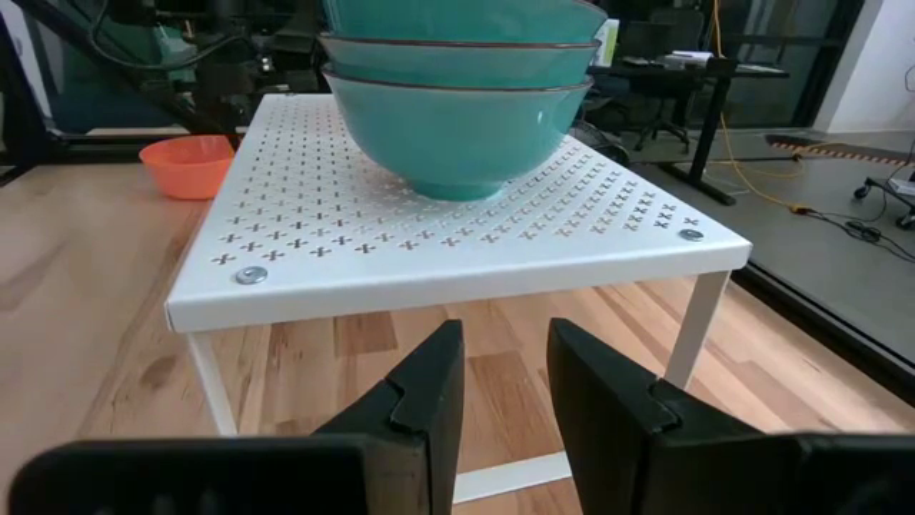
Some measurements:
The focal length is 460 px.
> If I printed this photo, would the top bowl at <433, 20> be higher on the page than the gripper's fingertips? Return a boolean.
True
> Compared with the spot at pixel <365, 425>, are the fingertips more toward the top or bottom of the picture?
Top
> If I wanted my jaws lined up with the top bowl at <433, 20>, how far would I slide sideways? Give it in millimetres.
Left 22 millimetres
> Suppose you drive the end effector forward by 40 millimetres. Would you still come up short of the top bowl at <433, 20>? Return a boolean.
True
